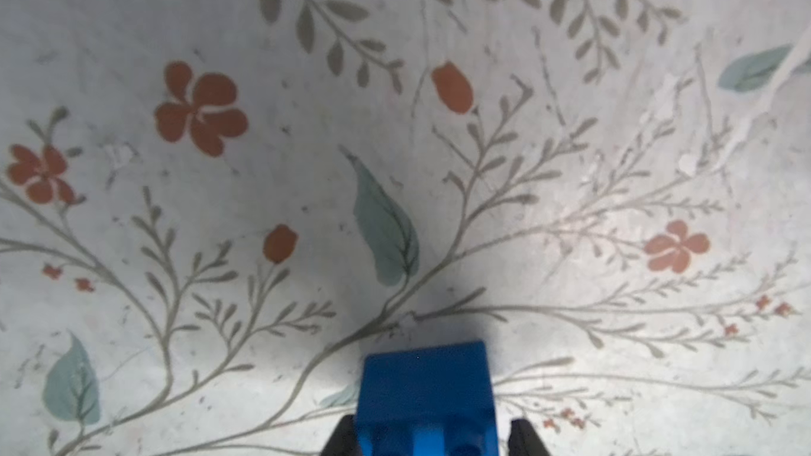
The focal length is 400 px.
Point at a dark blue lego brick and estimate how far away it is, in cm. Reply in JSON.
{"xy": [424, 414], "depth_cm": 8.6}
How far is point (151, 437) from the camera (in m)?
0.112
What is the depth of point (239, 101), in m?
0.074
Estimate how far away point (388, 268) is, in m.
0.091
